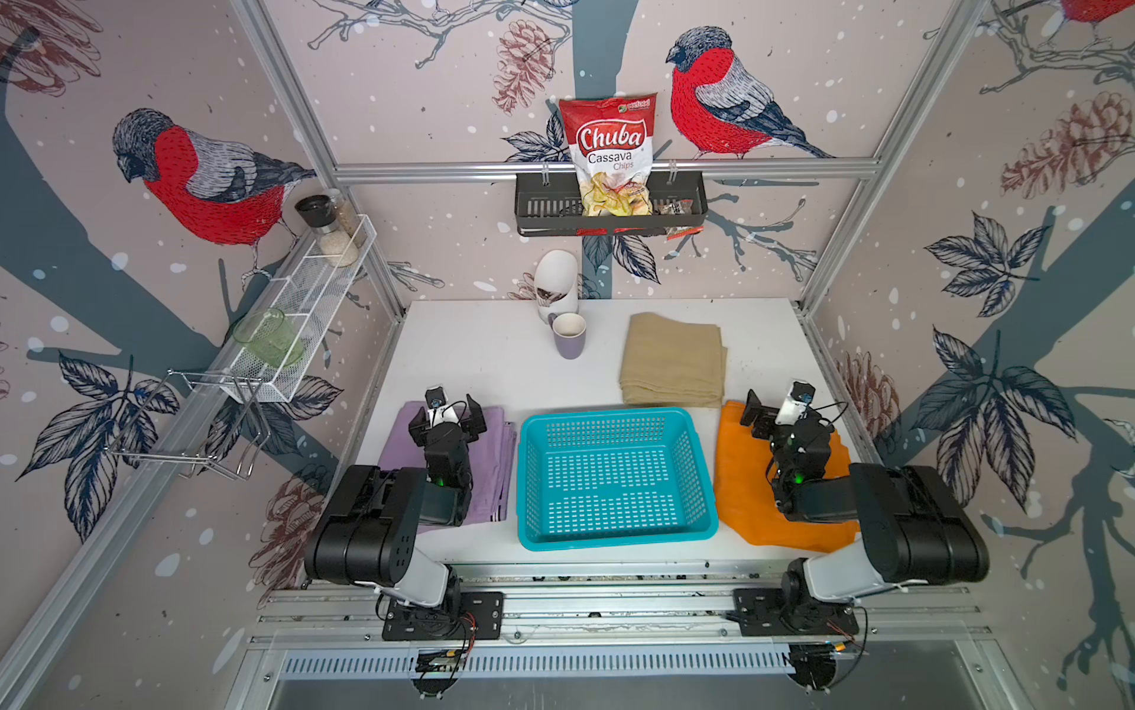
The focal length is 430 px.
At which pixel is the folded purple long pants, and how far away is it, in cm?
(494, 455), 91.5 cm
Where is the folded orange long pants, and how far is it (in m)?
(746, 496), 0.861 m
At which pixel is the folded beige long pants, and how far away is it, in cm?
(666, 362), 108.1 cm
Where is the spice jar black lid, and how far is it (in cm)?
(317, 210), 80.1 cm
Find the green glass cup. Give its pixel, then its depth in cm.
(266, 332), 72.3 cm
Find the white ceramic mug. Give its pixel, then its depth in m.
(555, 277), 1.154 m
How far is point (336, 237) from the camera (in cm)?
85.6
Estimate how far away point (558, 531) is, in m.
0.847
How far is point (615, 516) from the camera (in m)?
0.860
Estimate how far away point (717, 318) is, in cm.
121.6
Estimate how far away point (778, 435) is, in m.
0.809
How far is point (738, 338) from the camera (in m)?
1.181
